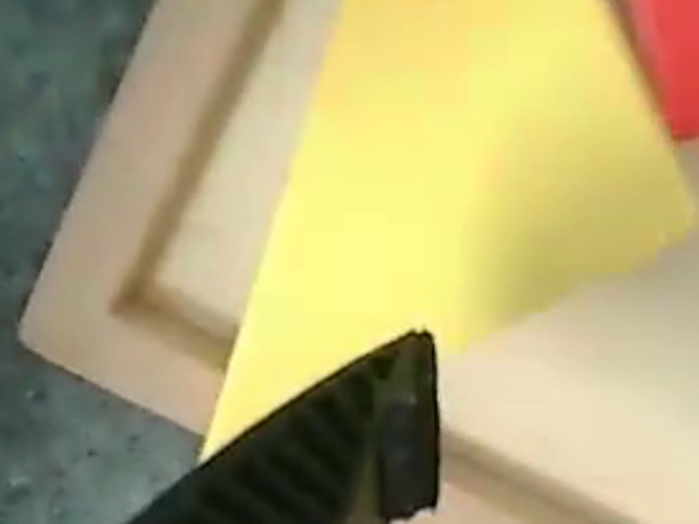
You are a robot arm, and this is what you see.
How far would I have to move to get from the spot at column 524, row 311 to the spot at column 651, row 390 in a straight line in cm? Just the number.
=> 2.4
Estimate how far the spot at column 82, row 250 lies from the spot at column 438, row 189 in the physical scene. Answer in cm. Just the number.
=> 4.6
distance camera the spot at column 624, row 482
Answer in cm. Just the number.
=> 15.4
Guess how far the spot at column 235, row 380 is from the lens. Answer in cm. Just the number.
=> 14.6
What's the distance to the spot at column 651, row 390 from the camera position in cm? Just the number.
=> 14.9
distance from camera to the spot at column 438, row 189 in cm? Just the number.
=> 13.5
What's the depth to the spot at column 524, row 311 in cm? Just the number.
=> 13.9
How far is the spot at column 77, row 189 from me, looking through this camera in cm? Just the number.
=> 14.7
